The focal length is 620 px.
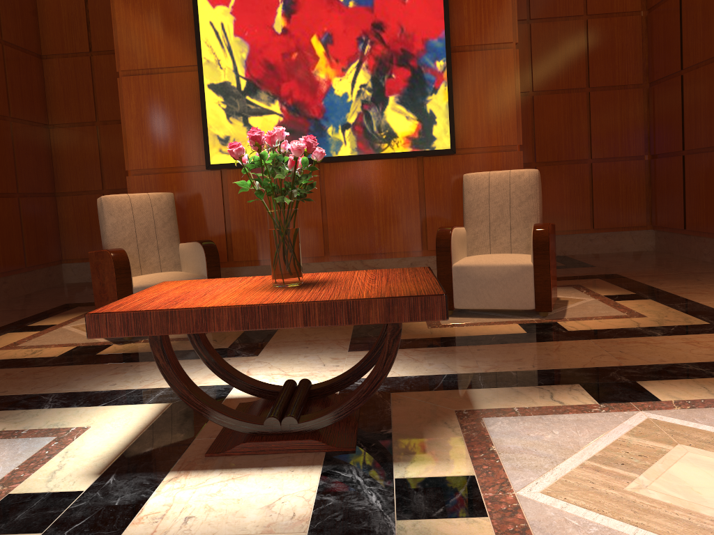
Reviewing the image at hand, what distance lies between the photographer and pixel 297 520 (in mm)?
1664

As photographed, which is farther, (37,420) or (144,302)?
(37,420)

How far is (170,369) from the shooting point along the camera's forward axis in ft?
7.02

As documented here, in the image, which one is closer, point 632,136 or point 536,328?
point 536,328

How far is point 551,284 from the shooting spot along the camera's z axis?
154 inches

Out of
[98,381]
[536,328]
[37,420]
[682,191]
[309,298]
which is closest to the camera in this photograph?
[309,298]

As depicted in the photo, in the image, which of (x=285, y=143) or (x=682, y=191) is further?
(x=682, y=191)

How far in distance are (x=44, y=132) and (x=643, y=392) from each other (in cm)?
695

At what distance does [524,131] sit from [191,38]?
3.87m

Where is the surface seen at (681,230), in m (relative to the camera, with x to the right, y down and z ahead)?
(3.36, -0.13, 6.40)

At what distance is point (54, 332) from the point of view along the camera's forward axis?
175 inches

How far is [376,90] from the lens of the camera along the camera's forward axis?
485 cm

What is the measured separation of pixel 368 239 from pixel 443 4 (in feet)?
6.29

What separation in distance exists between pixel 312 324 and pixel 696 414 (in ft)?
4.70

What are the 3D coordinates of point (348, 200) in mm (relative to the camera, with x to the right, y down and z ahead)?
(-70, -339, 4996)

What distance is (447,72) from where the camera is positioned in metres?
4.81

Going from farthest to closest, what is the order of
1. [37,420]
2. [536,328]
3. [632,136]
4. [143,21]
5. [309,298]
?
[632,136] → [143,21] → [536,328] → [37,420] → [309,298]

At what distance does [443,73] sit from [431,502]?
3748mm

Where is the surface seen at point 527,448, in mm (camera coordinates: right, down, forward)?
(558, 674, 2024)

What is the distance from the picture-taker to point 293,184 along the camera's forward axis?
2.22 metres

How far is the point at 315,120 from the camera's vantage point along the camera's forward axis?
4.89m

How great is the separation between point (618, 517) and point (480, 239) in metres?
2.95

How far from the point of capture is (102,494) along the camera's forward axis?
1880 mm
